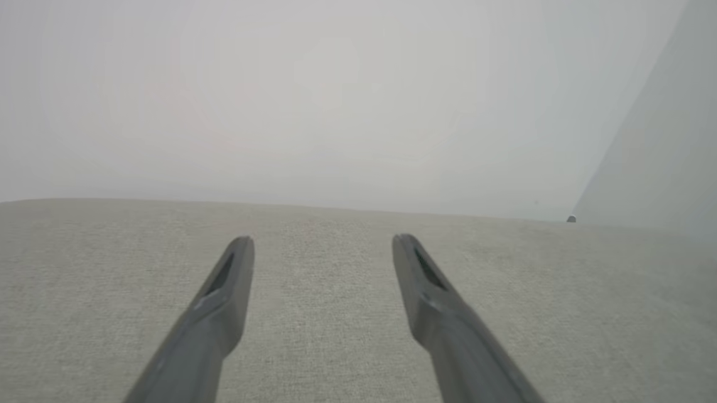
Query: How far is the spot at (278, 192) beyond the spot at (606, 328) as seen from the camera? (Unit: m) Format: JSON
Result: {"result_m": 0.248}
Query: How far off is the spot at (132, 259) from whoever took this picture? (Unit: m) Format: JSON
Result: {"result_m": 0.289}
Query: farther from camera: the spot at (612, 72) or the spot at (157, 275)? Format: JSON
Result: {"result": "spot at (612, 72)"}
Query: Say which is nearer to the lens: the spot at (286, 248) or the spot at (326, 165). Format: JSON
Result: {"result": "spot at (286, 248)"}
